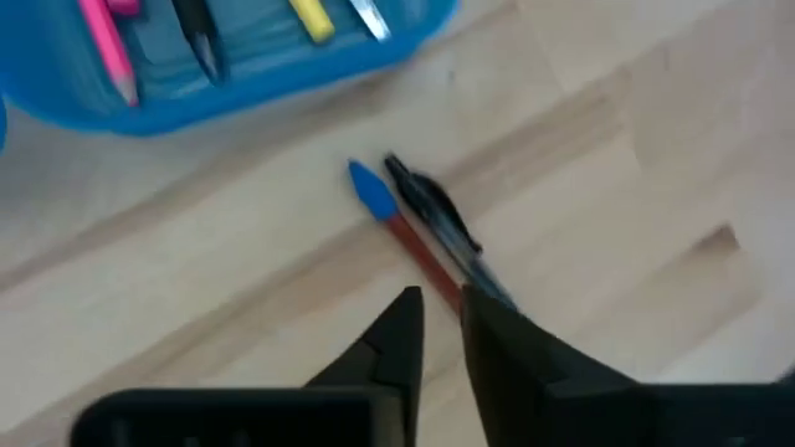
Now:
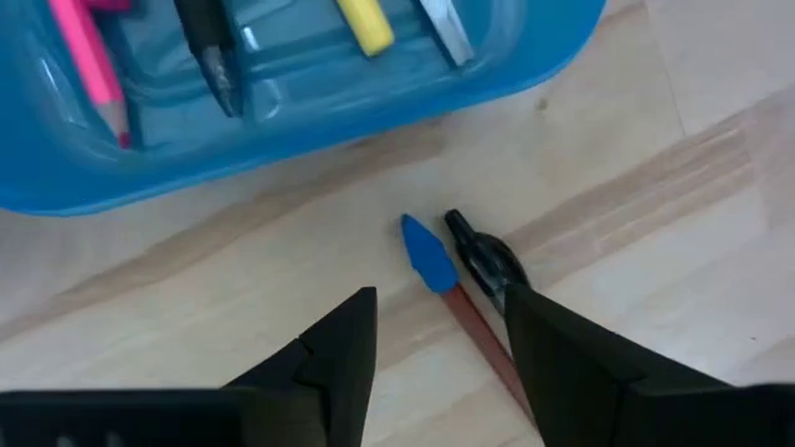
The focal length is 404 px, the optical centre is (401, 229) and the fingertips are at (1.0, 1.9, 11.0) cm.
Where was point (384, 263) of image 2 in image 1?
[338, 204]
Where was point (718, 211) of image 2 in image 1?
[601, 154]
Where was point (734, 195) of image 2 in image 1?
[611, 141]
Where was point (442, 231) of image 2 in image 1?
[383, 172]
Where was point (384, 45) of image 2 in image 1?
[326, 31]
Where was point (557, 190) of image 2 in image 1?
[470, 138]
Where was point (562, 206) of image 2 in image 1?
[477, 152]
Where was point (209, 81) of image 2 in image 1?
[199, 59]
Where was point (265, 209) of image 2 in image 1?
[242, 162]
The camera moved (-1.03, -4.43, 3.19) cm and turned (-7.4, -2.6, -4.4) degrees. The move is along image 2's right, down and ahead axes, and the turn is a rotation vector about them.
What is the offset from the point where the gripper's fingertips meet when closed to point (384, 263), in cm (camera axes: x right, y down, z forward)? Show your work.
Match in image 1: (338, 204)
Lens distortion: small
With the camera's turn undone = (338, 204) rotated by (7.4, 2.6, 4.4) degrees = (360, 147)
Disparity in y = 147 - 263 = -116 px
Pixels from centre = 147 - 229 = -82 px
Depth = (focal length * move down - pixels from centre * move ahead) / disparity = (404 * (-4.43) - (-82) * 3.19) / (-116) = (-1789.72 - (-261.58)) / (-116) = -1528.14 / (-116) = 13.2 cm
Right of the camera = (x - centre x) * depth / focal length = (384 - 401) * 13.2 / 404 = -0.6 cm
Down from the camera = (y - centre y) * depth / focal length = (263 - 229) * 13.2 / 404 = 1.1 cm
From the fingertips = (right, down, depth) - fingertips = (-0.6, 1.1, 13.2) - (1.0, 1.9, 11.0) = (-1.6, -0.8, 2.2) cm
Between the fingers? no
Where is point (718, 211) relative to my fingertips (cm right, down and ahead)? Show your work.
Match in image 1: (601, 154)
Lens distortion: small
With the camera's turn undone = (601, 154) rotated by (7.4, 2.6, 4.4) degrees = (639, 113)
Disparity in y = 113 - 211 = -98 px
Pixels from centre = 113 - 229 = -116 px
Depth = (focal length * move down - pixels from centre * move ahead) / disparity = (404 * (-4.43) - (-116) * 3.19) / (-98) = (-1789.72 - (-370.04)) / (-98) = -1419.68 / (-98) = 14.5 cm
Right of the camera: about 11.6 cm
Down from the camera: about -0.6 cm
From the fingertips = (right, down, depth) - fingertips = (11.6, -0.6, 14.5) - (1.0, 1.9, 11.0) = (10.6, -2.5, 3.5) cm
Between the fingers? no
